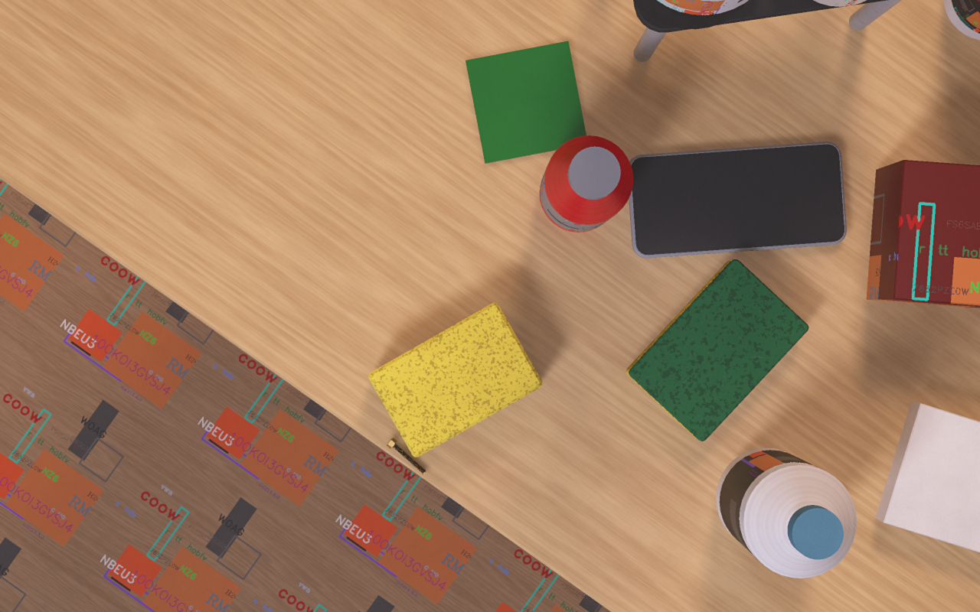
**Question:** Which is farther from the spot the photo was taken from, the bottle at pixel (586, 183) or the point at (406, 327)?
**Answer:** the point at (406, 327)

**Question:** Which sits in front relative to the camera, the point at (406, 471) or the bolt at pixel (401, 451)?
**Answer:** the bolt at pixel (401, 451)

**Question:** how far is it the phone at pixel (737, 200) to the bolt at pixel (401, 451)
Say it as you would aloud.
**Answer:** twenty-nine centimetres

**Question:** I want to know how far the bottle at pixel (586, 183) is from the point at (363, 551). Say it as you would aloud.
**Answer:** ninety-seven centimetres

